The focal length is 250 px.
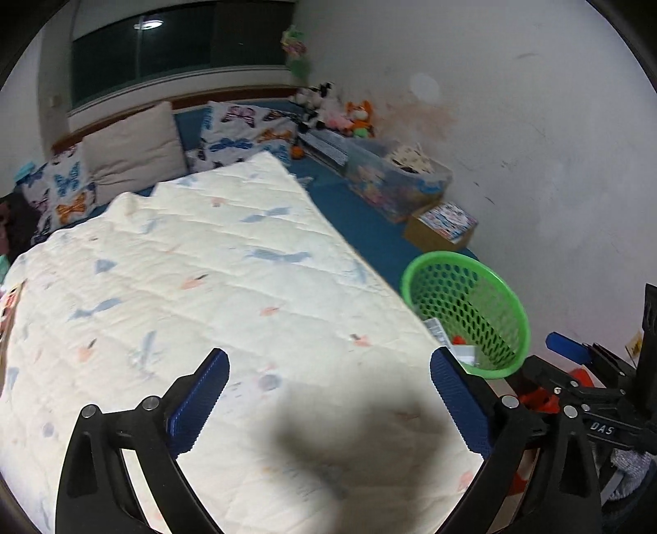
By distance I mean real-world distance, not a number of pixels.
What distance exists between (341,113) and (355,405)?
1.554 metres

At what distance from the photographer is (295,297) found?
0.995 ft

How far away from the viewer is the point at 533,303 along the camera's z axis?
2.530 ft

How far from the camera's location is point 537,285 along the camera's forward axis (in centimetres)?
74.2

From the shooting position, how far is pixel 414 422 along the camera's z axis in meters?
0.212

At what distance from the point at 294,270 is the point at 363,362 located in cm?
15.0

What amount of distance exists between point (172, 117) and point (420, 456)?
1.687 metres

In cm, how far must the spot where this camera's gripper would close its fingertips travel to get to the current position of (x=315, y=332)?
14.4

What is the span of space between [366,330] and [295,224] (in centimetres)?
21.6

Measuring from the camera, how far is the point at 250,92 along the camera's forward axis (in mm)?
1416

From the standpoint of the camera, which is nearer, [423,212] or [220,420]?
[220,420]

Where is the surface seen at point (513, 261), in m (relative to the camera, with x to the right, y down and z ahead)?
(0.750, -0.075, 0.819)

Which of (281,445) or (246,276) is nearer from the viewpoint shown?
(281,445)

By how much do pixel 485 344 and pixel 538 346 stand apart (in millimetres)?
645

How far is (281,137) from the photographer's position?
1.356 metres

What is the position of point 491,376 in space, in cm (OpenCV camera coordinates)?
(23.3, 13.8, 28.7)

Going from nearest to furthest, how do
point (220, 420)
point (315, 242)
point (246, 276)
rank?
point (220, 420) → point (246, 276) → point (315, 242)

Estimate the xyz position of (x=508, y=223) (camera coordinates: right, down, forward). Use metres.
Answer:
(0.716, -0.221, 0.795)

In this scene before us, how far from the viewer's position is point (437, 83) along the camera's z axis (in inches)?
31.49

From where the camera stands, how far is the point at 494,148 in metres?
0.734

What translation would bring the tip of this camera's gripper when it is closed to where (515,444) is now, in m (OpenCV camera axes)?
(0.052, 0.010, -0.087)

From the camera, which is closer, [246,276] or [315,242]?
[246,276]

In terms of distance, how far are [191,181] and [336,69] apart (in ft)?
4.933

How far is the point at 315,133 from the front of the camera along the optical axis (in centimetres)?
138.7

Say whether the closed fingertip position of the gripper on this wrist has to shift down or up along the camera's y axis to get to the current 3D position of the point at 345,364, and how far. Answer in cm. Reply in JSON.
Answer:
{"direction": "down", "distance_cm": 5.3}

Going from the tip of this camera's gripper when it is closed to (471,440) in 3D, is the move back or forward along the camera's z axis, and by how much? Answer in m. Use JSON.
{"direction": "back", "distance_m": 0.068}

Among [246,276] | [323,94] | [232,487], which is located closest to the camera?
[232,487]
